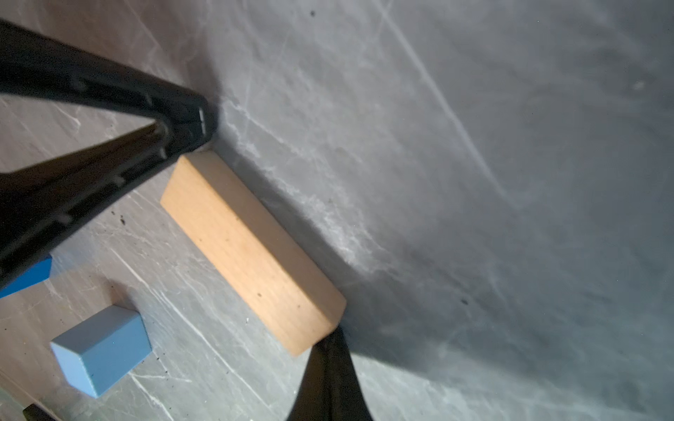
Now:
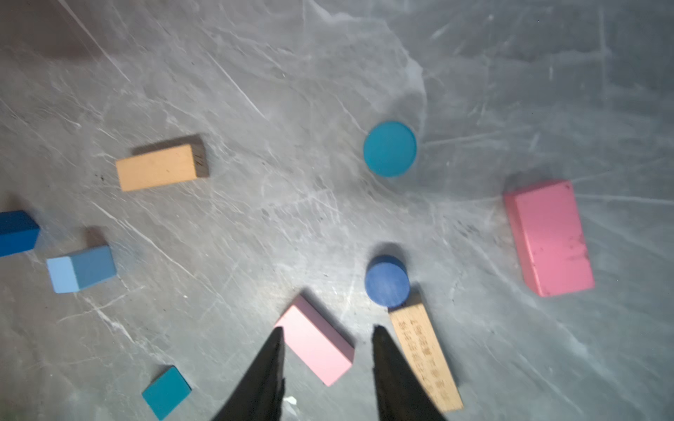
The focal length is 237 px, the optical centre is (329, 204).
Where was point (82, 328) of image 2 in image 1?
[116, 383]
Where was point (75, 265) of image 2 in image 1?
[89, 365]
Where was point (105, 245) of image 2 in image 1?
[136, 313]
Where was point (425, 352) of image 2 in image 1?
out of view
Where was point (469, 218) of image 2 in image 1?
out of view
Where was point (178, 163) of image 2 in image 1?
[263, 268]
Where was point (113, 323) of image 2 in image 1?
[151, 397]
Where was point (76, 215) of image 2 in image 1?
[92, 258]
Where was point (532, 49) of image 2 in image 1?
out of view
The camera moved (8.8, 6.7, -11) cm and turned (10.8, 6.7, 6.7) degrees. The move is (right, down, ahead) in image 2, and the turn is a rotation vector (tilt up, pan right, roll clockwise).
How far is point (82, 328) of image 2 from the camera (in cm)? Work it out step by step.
In image 1: (116, 383)
Lens distortion: small, but non-square pixels can throw off triangulation
Depth by eye ≈ 25.3 cm
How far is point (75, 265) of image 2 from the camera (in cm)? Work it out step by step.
In image 1: (89, 365)
Lens distortion: small, but non-square pixels can throw off triangulation
Depth by eye ≈ 20.2 cm
